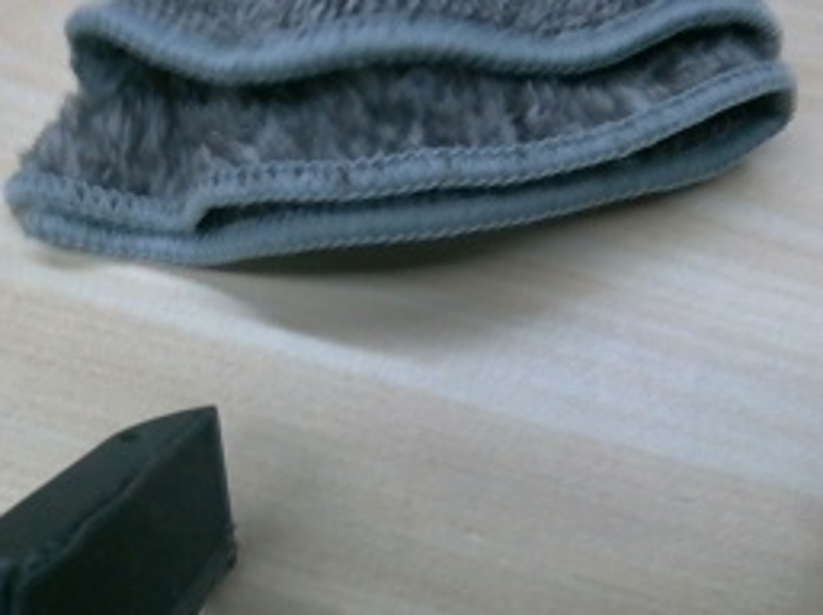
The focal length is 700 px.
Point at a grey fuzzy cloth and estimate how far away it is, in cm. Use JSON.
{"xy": [283, 126], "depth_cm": 10.7}
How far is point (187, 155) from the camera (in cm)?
11.2
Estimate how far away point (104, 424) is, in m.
0.108
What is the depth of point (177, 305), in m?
0.116
